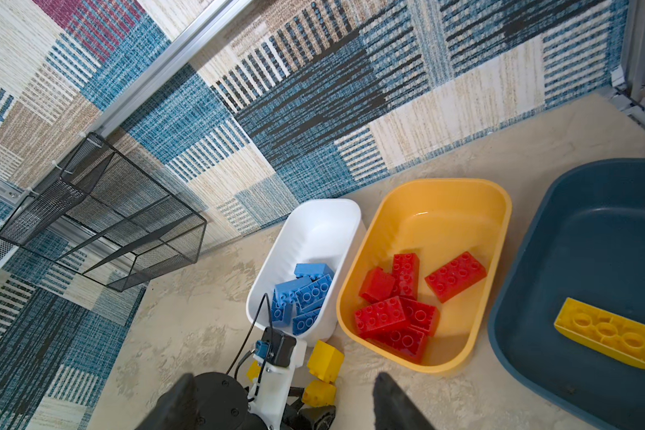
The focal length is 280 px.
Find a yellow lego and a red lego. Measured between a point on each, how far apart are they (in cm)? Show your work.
Yellow lego: at (321, 392), depth ≈ 37.1 cm
Red lego: at (461, 271), depth ≈ 35.5 cm
Gap across the image ≈ 23.4 cm
Depth gap = 37.1 - 35.5 = 1.6 cm
Total distance = √(gap across the image² + depth gap²) = √(23.4² + 1.6²) = 23.5 cm
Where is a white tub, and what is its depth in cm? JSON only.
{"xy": [321, 235], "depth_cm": 56.8}
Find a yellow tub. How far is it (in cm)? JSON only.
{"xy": [437, 217], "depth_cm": 43.8}
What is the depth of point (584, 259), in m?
0.31
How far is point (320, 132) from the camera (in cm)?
53.9
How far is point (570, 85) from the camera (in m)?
0.43
